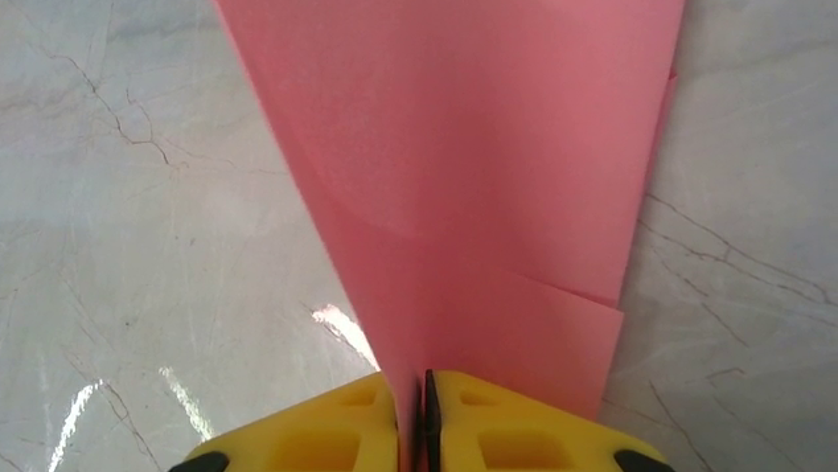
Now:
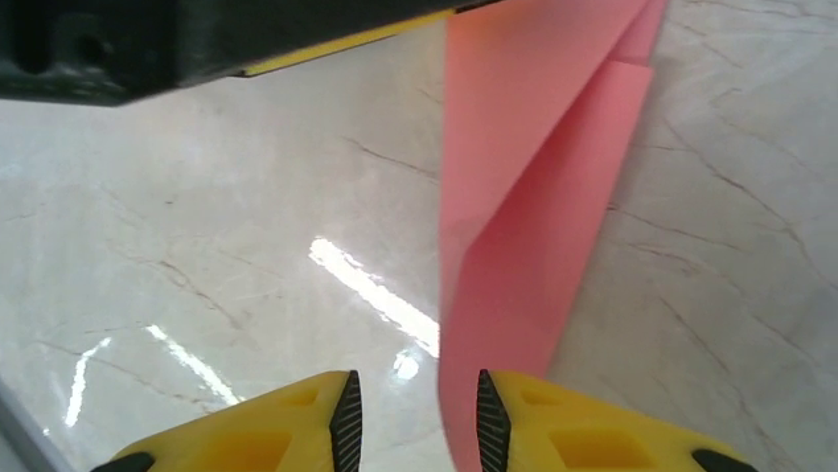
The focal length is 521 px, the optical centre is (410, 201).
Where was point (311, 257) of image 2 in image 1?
hidden
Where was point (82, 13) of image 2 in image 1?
out of view
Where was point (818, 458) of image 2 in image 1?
out of view
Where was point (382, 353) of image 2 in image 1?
out of view
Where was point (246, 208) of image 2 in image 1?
[197, 352]
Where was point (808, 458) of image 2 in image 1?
out of view
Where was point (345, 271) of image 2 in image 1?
hidden
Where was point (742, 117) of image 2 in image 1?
[745, 404]
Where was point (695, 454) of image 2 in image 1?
on the gripper
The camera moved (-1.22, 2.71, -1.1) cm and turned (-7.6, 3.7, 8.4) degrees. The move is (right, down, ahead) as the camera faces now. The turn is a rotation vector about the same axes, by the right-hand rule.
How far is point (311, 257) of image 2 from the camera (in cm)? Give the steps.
Same point in image 1: hidden, so can't triangulate
Depth: about 13.4 cm
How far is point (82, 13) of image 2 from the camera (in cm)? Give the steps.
Same point in image 1: out of view, so can't triangulate
Depth: about 5.5 cm
